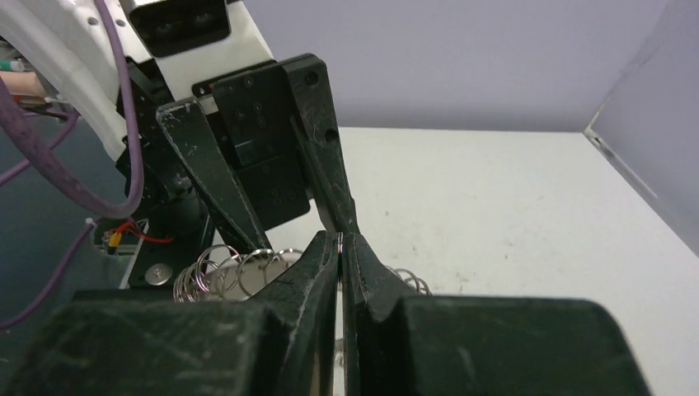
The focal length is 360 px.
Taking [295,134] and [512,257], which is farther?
[512,257]

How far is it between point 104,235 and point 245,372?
0.512 m

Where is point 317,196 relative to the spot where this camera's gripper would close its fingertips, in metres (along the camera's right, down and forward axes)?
(-0.014, -0.019, 0.058)

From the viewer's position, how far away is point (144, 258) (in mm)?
434

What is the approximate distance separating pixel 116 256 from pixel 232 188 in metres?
0.356

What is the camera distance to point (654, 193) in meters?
0.635

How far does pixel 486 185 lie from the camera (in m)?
0.606

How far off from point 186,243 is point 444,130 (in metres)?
0.518

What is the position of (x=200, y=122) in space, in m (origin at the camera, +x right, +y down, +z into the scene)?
(-0.073, -0.037, 0.177)

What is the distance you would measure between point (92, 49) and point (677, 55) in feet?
2.748

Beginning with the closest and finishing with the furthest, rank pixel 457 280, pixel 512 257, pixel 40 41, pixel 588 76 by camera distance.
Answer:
1. pixel 40 41
2. pixel 457 280
3. pixel 512 257
4. pixel 588 76

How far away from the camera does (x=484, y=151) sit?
679mm

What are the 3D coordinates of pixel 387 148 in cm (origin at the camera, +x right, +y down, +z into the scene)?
(7.3, -8.8, 65.5)

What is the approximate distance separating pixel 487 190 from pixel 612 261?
200mm

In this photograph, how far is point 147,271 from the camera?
42.2 centimetres

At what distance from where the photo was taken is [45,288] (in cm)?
40.0

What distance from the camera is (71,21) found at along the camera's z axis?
28.3 cm

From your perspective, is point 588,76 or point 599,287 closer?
point 599,287

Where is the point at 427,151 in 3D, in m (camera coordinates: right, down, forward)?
(0.149, -0.085, 0.663)

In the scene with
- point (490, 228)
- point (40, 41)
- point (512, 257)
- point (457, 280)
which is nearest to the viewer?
point (40, 41)

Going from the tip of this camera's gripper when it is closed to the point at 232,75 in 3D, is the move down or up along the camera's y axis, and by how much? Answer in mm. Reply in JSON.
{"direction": "up", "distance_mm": 85}

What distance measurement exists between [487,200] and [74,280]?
1.895ft

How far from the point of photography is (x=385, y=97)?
71.1cm

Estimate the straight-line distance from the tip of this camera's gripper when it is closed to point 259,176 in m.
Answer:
0.088

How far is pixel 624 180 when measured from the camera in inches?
25.62

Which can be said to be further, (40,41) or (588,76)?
(588,76)

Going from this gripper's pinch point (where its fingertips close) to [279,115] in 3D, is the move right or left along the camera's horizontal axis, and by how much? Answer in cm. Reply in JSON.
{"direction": "left", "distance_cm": 3.5}
